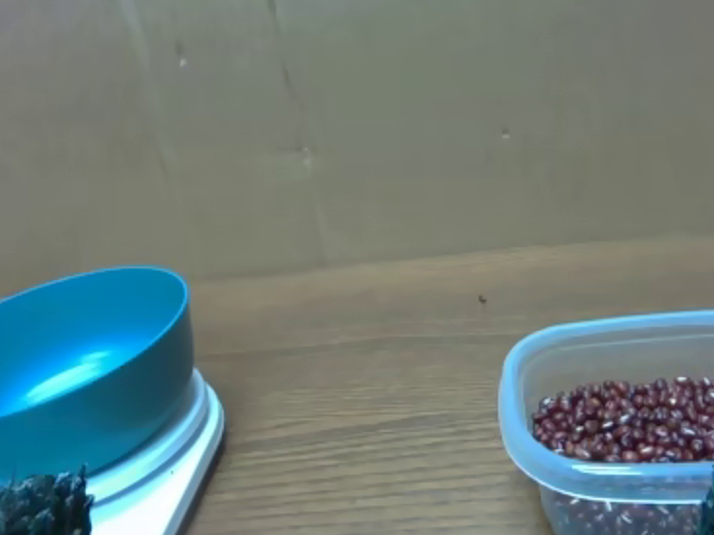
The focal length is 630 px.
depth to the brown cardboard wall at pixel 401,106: 0.581 m.
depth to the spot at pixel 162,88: 0.613 m.
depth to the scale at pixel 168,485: 0.359 m.
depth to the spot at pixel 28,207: 0.691 m.
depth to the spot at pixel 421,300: 0.552 m.
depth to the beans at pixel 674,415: 0.295 m.
